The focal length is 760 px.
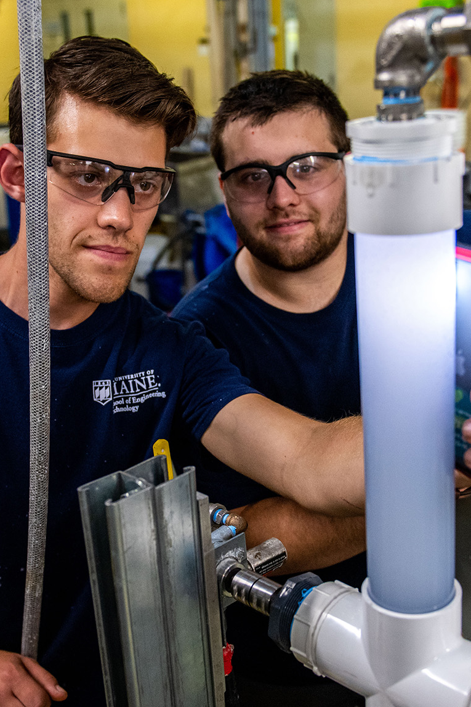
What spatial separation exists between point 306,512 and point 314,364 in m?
0.30

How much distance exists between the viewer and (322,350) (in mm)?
1305

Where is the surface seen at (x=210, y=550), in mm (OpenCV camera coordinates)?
(-20, 163, 625)

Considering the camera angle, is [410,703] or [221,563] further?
[221,563]

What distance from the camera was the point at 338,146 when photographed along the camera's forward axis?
1.41 meters

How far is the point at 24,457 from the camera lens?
3.55ft

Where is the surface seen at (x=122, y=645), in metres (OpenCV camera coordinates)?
(-0.09, 0.23, 0.59)

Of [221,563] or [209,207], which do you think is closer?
[221,563]

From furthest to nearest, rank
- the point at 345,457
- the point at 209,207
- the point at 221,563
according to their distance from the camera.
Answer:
the point at 209,207 → the point at 345,457 → the point at 221,563

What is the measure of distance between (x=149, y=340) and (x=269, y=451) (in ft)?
0.90

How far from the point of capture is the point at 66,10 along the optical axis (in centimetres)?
643

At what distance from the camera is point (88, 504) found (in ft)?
1.80

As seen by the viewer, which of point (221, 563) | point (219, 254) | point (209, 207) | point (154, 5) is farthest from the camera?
point (154, 5)

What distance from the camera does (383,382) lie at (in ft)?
1.57

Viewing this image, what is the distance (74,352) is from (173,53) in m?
5.42

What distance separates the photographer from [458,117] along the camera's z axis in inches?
18.0

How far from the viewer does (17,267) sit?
1.10 metres

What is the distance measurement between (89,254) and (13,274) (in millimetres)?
122

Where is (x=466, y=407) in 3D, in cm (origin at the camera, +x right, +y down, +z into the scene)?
(16, 4, 51)

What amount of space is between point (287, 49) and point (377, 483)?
191 inches

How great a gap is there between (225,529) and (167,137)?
68cm

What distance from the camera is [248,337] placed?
51.6 inches

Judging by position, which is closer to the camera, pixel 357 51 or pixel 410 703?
pixel 410 703
